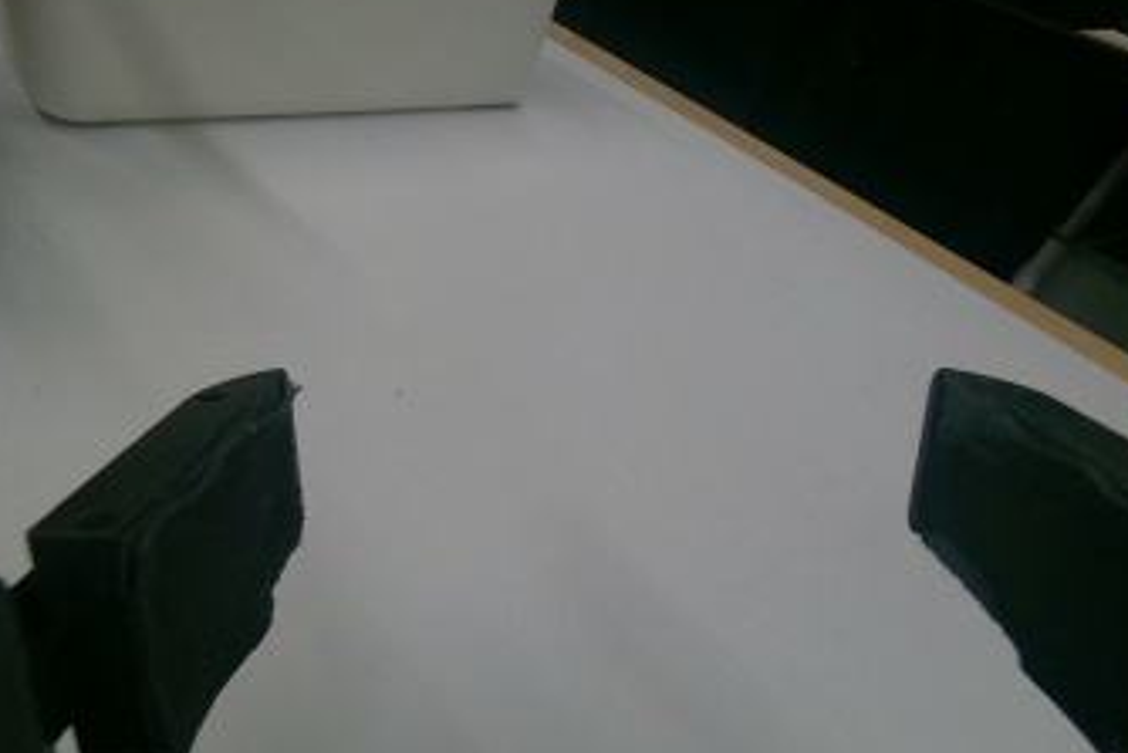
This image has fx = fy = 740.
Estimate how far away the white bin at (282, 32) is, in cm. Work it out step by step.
Real span ≈ 26.0 cm
Edge pixels: (1, 38), (542, 38)
Apparent span = 542 - 1 = 541 px
Depth = focal length * real span / apparent span = 740 * 26.0 / 541 = 35.6 cm
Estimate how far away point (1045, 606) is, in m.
0.074
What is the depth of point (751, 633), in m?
0.202
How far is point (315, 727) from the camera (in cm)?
15.5
